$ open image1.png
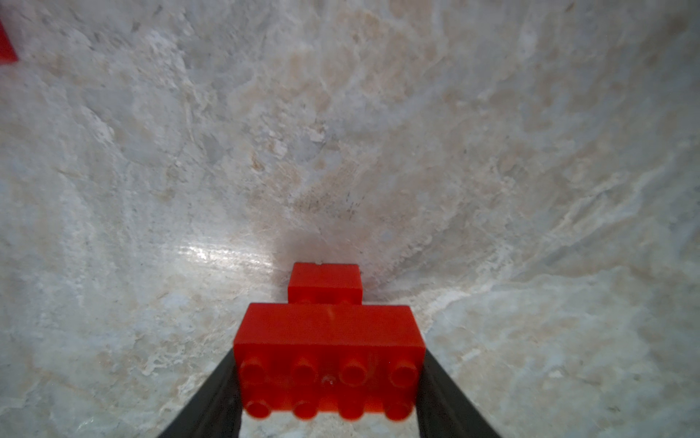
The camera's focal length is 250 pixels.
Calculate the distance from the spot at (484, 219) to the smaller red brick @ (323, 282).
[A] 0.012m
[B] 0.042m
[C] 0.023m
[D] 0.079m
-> [D] 0.079m
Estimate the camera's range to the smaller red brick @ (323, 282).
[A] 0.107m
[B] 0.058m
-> [A] 0.107m
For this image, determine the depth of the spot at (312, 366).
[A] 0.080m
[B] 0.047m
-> [A] 0.080m
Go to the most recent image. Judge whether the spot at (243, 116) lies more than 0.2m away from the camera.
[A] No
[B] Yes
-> [A] No
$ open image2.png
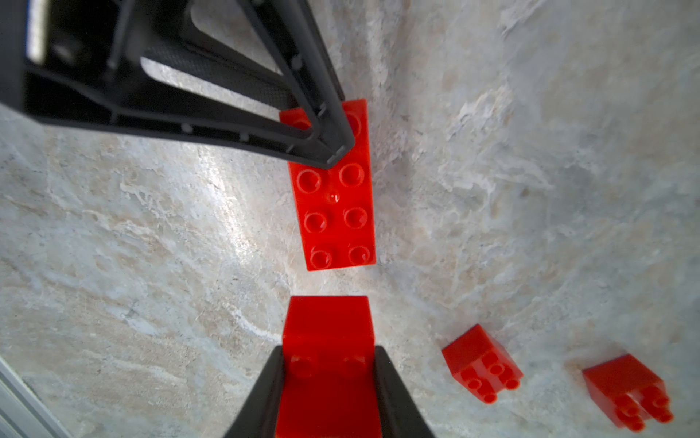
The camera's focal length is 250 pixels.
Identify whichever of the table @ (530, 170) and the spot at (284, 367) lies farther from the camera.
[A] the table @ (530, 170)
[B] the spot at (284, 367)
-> [A] the table @ (530, 170)
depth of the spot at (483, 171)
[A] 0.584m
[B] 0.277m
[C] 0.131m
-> [C] 0.131m
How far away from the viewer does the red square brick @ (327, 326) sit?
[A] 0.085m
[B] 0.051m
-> [A] 0.085m
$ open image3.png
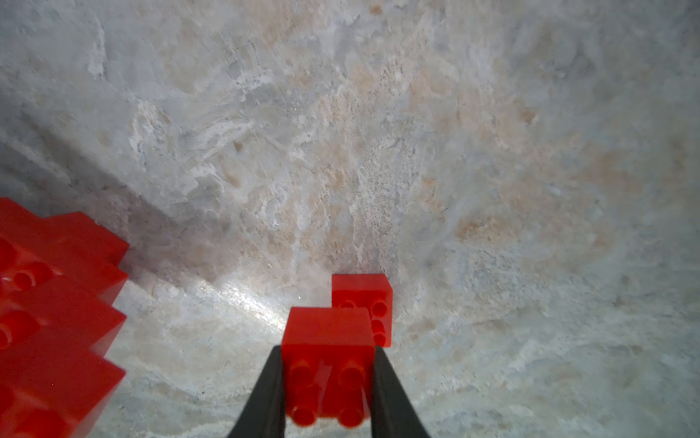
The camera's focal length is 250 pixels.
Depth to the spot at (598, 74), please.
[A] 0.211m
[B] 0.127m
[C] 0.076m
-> [B] 0.127m
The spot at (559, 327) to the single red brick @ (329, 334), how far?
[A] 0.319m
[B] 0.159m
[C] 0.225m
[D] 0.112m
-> [B] 0.159m
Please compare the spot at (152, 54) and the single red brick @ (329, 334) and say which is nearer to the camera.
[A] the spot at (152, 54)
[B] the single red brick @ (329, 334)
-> [B] the single red brick @ (329, 334)
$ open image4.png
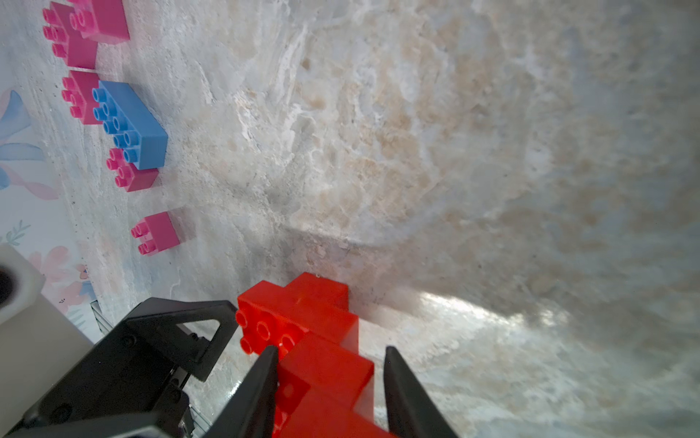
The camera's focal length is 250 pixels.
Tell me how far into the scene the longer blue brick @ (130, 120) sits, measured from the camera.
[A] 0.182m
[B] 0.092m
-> [A] 0.182m
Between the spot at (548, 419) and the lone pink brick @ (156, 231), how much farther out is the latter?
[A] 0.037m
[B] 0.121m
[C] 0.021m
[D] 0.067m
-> [B] 0.121m
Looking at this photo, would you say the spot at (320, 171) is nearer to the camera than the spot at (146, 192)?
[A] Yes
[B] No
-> [A] Yes
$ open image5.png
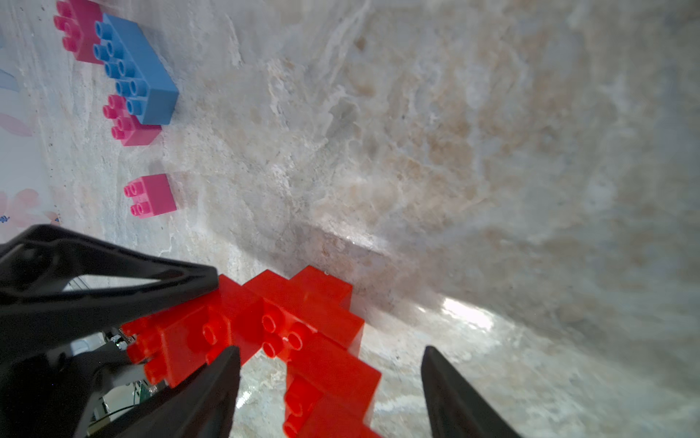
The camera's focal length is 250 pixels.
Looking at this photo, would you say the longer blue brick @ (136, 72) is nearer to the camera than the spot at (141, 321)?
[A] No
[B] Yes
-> [A] No
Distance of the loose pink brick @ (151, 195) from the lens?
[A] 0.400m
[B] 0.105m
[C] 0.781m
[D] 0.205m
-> [D] 0.205m
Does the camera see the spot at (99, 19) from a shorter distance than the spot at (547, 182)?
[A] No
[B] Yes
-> [A] No
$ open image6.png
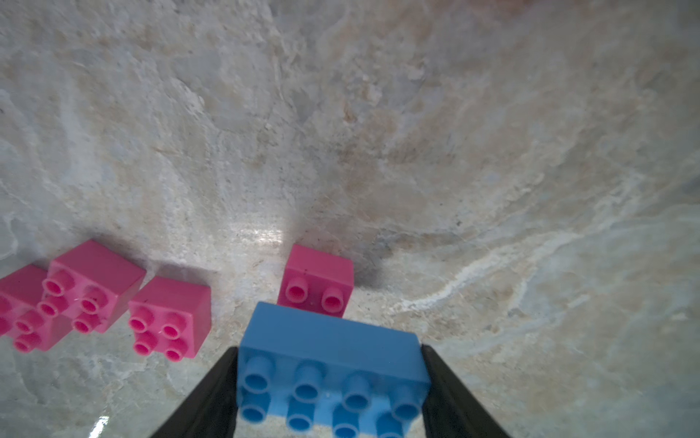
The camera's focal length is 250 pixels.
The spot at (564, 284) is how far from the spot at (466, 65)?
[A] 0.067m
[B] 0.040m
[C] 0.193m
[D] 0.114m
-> [D] 0.114m
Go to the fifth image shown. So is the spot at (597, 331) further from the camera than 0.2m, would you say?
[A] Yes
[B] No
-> [B] No
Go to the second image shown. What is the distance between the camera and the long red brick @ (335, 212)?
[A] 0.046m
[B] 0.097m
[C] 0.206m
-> [B] 0.097m
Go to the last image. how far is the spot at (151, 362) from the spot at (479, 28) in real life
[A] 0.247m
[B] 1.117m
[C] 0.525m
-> [A] 0.247m
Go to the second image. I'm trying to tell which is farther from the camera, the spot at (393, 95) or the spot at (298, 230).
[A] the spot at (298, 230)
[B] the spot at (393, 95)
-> [A] the spot at (298, 230)
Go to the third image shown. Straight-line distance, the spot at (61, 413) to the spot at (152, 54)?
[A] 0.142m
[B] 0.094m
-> [A] 0.142m
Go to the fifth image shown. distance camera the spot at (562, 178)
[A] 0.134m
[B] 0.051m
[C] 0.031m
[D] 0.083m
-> [D] 0.083m
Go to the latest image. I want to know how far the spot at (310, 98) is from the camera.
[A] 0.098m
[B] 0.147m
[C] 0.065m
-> [A] 0.098m
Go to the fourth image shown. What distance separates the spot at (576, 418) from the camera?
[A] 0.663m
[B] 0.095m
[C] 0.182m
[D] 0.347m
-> [B] 0.095m
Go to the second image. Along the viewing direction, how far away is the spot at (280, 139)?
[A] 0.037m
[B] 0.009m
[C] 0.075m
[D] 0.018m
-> [C] 0.075m
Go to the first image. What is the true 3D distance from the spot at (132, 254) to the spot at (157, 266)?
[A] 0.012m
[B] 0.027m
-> [A] 0.012m
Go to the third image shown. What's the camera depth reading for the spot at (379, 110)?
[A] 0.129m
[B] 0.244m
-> [A] 0.129m
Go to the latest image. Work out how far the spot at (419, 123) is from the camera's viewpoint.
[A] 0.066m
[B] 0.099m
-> [B] 0.099m
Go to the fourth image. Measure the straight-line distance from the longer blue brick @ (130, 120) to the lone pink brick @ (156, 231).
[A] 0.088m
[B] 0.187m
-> [A] 0.088m
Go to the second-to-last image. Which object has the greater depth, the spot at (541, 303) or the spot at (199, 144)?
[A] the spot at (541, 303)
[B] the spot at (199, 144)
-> [B] the spot at (199, 144)
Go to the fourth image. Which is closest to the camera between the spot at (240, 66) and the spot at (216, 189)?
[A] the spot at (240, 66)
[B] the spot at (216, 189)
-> [A] the spot at (240, 66)
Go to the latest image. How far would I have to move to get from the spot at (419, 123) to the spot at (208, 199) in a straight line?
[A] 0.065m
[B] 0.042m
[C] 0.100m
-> [C] 0.100m
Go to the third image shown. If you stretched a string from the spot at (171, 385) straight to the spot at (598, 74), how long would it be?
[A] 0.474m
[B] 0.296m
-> [B] 0.296m
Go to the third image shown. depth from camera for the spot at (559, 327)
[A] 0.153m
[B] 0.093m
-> [A] 0.153m
